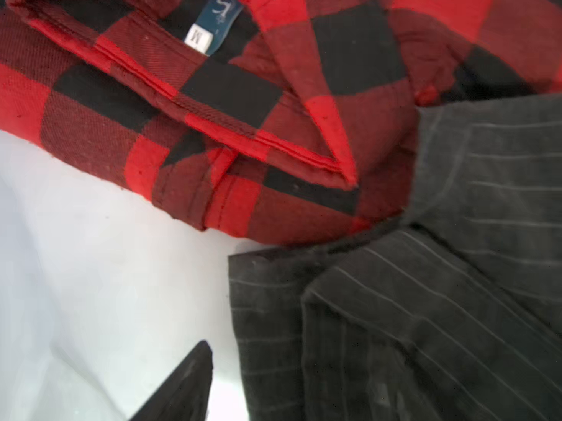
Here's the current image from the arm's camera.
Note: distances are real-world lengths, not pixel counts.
the spot at pixel (144, 299) / the spot at pixel (34, 82) distance: 4 inches
depth separation the spot at pixel (507, 159) to the spot at pixel (144, 299): 1 inch
the spot at pixel (34, 82) depth value: 4 inches
line length the spot at pixel (104, 351) to the spot at pixel (279, 240): 4 inches
